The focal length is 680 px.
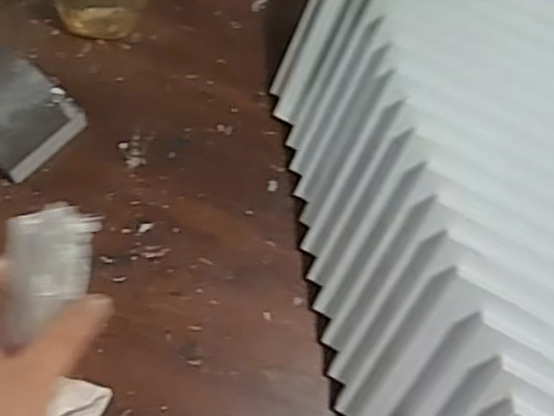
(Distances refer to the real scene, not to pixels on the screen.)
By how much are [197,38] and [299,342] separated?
24.8cm

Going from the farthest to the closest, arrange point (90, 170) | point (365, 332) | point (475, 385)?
point (90, 170) > point (365, 332) > point (475, 385)

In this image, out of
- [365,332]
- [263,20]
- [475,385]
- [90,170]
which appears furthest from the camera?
[263,20]

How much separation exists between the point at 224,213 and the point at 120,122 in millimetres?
106

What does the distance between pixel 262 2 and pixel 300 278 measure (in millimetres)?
235

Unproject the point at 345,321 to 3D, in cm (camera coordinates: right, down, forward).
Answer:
(4.1, 7.1, 45.3)

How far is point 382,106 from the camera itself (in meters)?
0.431

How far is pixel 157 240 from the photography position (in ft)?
1.564

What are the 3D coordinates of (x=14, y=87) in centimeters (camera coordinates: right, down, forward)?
(-19.4, -8.9, 47.5)

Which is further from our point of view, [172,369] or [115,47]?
[115,47]

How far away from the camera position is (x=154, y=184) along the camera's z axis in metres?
0.491

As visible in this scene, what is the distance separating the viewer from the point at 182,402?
444 mm

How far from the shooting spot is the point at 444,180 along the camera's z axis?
404mm

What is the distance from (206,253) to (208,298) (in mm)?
31

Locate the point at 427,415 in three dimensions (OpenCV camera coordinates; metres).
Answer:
(0.081, 0.115, 0.412)

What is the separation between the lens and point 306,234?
480mm

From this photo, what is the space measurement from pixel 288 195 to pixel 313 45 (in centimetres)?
10.9

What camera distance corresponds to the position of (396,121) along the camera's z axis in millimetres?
419

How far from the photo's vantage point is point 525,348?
376mm

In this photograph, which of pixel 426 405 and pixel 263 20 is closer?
pixel 426 405

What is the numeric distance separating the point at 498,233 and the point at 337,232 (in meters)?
0.100

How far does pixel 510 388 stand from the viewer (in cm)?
37.2

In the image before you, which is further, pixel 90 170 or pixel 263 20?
pixel 263 20
